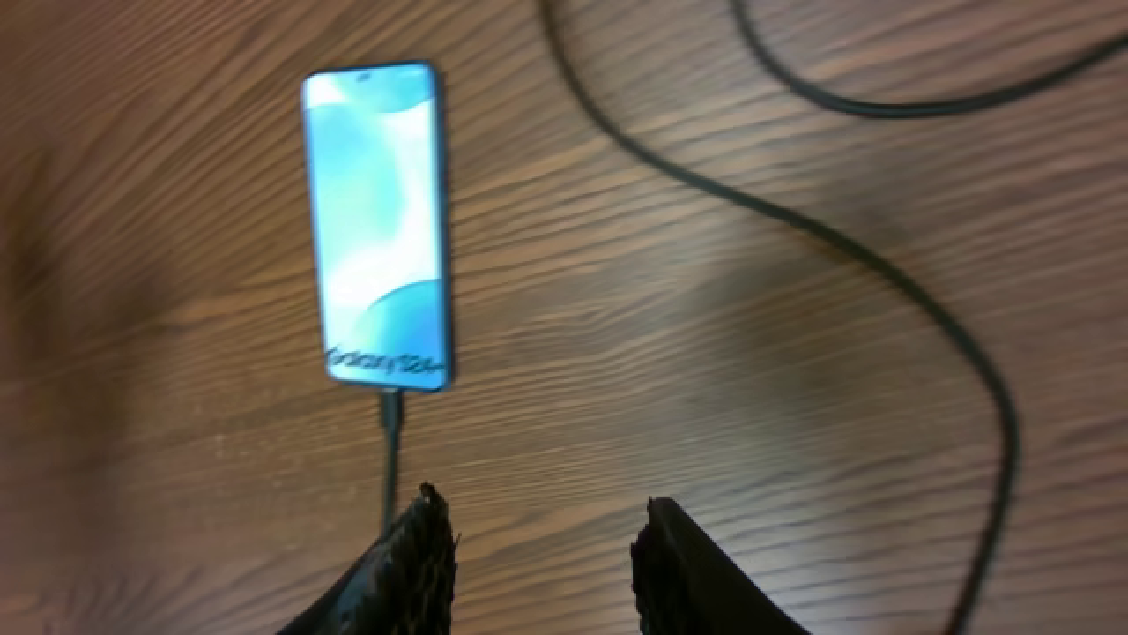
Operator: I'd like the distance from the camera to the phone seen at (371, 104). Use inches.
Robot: 10.6 in
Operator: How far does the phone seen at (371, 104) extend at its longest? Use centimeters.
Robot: 15.4 cm
